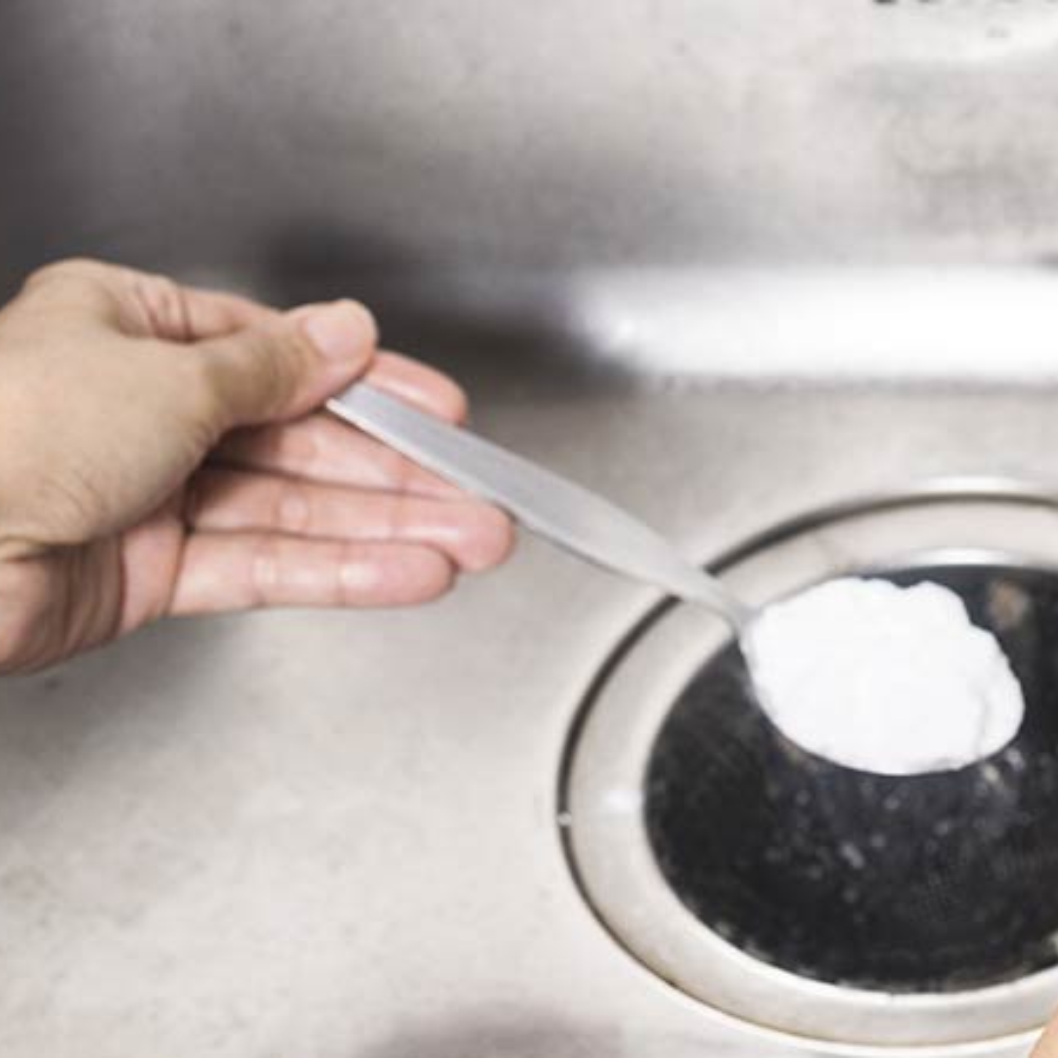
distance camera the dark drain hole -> 62.2 centimetres
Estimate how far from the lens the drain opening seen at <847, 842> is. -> 62.3 centimetres
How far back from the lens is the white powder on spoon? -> 63.6 centimetres
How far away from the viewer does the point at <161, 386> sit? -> 62.5 centimetres
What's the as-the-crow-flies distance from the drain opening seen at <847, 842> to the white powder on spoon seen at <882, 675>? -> 3.2 centimetres
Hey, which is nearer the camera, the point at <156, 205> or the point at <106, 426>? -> the point at <106, 426>
